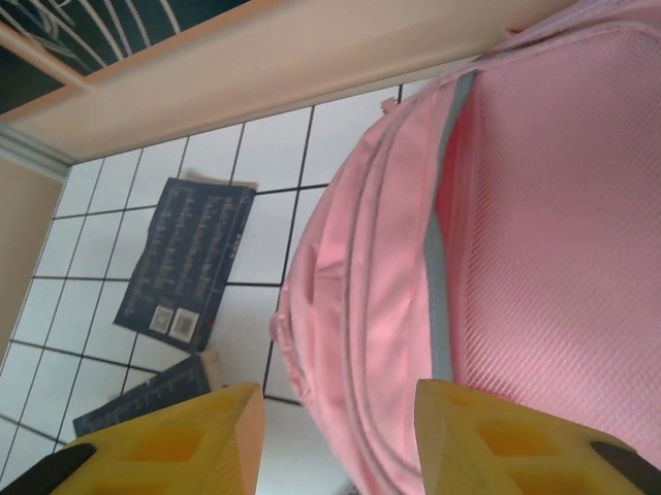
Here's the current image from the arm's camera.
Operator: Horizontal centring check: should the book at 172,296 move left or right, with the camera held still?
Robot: right
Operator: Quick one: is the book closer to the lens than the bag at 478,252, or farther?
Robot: farther
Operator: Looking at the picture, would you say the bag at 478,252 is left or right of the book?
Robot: right
